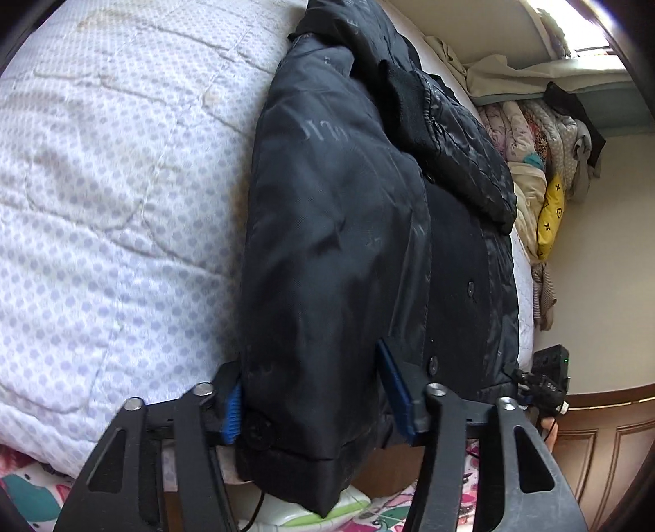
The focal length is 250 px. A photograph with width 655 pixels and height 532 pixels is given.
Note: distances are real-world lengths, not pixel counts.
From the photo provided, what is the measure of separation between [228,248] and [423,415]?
10.0 cm

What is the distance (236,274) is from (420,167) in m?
0.18

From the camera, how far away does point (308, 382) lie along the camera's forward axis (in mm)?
74

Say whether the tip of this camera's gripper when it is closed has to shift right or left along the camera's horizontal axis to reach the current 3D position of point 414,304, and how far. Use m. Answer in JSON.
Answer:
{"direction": "right", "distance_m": 0.063}

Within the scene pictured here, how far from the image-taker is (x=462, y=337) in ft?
0.66

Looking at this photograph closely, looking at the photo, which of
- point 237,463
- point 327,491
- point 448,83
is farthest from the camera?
point 448,83

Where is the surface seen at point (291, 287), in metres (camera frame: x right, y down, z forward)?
(-0.009, 0.003, 0.077)

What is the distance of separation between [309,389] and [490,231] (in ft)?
1.14

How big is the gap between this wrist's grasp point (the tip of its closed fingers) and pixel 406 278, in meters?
0.07

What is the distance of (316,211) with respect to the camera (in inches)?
3.45

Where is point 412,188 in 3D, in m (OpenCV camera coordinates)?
(0.063, -0.061, 0.157)

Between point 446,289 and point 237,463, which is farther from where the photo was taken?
point 446,289

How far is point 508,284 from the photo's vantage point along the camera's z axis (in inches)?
12.40

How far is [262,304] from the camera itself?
7.9 centimetres

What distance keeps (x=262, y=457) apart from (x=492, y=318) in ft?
0.96

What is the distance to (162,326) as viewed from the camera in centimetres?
8.3

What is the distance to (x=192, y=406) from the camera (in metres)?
0.06

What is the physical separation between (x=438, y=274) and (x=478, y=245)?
0.377 ft

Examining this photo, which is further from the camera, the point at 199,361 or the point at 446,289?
the point at 446,289

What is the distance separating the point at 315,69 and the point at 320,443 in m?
0.18

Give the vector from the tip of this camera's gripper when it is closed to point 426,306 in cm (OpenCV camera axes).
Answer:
(7.7, -1.4, 4.0)

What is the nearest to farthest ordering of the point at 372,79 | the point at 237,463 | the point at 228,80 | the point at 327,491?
the point at 327,491, the point at 237,463, the point at 228,80, the point at 372,79

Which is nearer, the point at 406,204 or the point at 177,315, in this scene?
the point at 177,315

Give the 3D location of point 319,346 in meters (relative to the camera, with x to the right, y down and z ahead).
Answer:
(0.000, 0.022, 0.078)

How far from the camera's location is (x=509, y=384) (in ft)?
0.95

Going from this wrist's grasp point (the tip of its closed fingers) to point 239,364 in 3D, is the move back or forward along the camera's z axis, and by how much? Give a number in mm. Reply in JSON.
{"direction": "back", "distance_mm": 39}

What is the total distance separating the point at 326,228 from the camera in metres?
0.09
